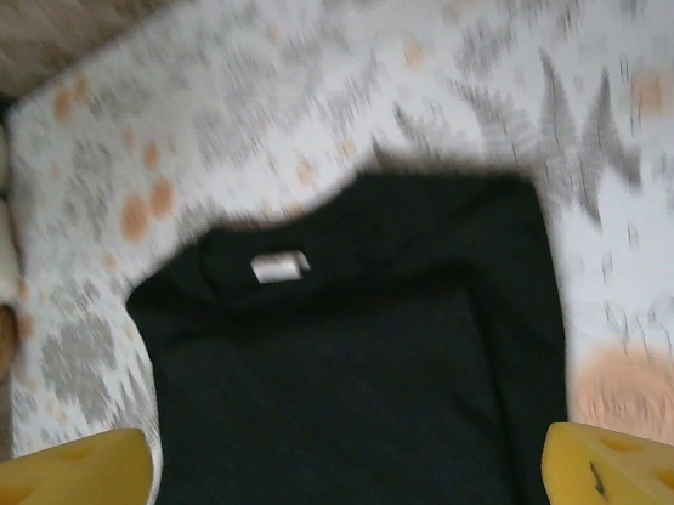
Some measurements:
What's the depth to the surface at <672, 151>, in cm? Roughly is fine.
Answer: ~17 cm
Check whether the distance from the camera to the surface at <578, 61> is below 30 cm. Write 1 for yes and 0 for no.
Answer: 1
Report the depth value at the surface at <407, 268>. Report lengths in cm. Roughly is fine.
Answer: ~23 cm
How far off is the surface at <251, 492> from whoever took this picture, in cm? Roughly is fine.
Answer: ~29 cm
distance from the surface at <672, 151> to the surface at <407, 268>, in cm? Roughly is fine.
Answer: ~12 cm
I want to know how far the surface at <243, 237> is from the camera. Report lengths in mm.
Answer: ~300 mm
